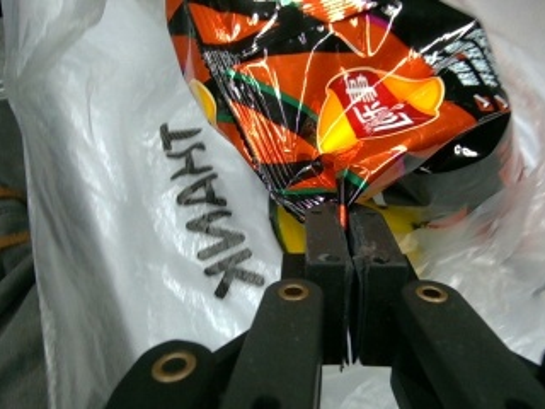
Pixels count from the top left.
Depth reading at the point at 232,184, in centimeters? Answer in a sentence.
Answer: From where the picture was taken, the point at 232,184 is about 24.0 centimeters away.
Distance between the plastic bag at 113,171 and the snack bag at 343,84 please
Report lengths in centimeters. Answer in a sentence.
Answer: The plastic bag at 113,171 and the snack bag at 343,84 sit about 17.4 centimeters from each other.
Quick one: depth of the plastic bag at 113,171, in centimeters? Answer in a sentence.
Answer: In camera coordinates, the plastic bag at 113,171 has a depth of 24.3 centimeters.
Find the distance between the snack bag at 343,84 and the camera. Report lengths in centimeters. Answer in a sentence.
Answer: Looking through the camera, the snack bag at 343,84 is about 12.3 centimeters away.
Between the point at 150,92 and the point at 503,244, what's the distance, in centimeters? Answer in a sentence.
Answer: The point at 503,244 lies at a distance from the point at 150,92 of about 26.6 centimeters.
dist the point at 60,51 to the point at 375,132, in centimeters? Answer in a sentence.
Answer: The Euclidean distance from the point at 60,51 to the point at 375,132 measures 29.4 centimeters.
